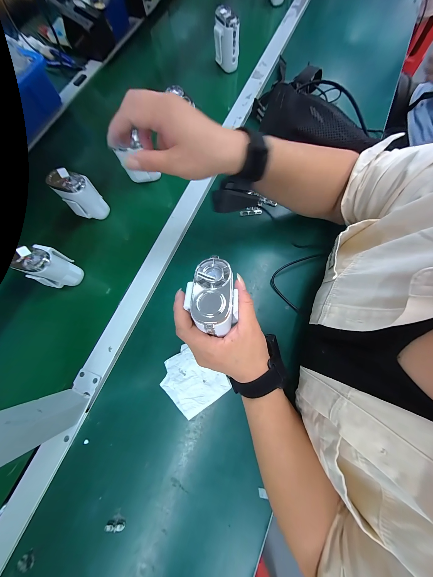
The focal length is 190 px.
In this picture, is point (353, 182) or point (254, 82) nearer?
point (353, 182)

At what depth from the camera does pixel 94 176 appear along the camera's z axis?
1.955ft

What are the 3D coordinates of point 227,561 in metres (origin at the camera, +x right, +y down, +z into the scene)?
(0.014, 0.351, 0.242)

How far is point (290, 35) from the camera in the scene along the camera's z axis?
1.671 feet

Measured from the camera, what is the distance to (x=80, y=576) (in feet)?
0.792

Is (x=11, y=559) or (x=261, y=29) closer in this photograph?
(x=11, y=559)

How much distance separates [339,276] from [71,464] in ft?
1.457

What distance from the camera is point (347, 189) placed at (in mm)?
266

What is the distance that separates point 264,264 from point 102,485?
1.363 ft

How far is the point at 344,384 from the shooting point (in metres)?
0.173

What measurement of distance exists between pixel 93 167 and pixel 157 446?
746mm

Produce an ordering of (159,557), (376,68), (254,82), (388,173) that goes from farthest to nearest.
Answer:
(376,68)
(254,82)
(159,557)
(388,173)

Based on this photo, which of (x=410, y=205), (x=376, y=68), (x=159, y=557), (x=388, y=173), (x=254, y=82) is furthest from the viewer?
(x=376, y=68)

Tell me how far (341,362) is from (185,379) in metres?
0.213

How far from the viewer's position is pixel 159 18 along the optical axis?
0.618 meters

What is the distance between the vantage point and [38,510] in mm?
256

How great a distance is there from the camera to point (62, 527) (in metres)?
0.255

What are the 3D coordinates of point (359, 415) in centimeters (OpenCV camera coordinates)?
(11.5, 10.1, 15.1)

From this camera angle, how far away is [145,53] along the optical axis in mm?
578

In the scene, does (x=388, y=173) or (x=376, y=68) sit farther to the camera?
(x=376, y=68)

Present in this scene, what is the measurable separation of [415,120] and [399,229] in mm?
735

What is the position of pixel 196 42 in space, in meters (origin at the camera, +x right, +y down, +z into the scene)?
(-0.078, -0.980, 0.750)

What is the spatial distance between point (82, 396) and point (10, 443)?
0.105 metres
